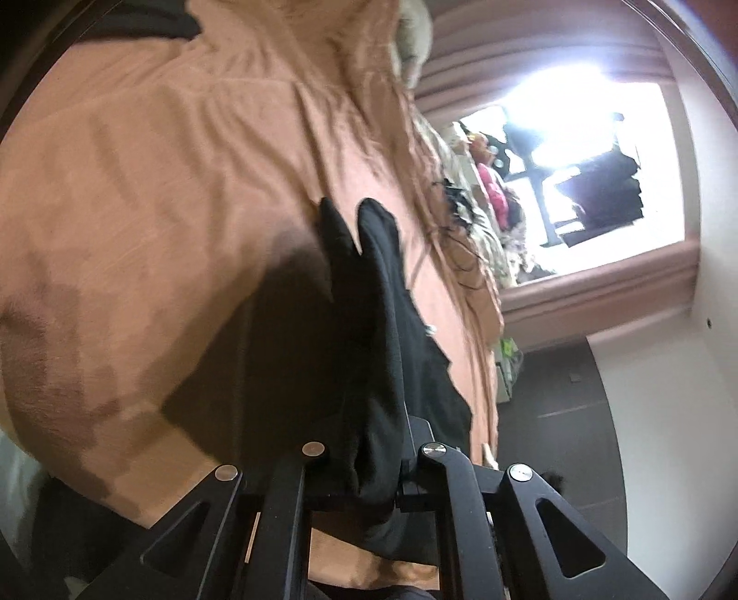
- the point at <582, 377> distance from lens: 160.1 cm
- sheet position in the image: <161, 184>
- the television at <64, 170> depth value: can't see any television
